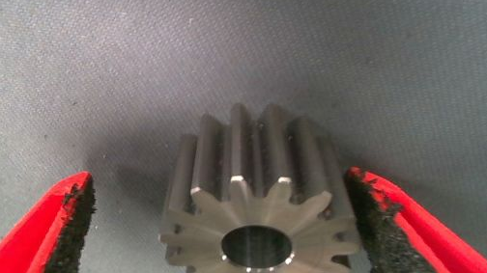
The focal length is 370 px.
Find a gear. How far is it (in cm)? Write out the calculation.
Location: (258, 216)
Opposite edges: (166, 203), (349, 203)
Size in pixels = 349 - 166 = 183 px
Real size ~ 3.7 cm
Distance = focal length * real size / size in pixels = 370 * 3.7 / 183 = 7.5 cm
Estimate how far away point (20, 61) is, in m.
0.088
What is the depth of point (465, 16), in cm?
7.2
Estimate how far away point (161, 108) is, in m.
0.090
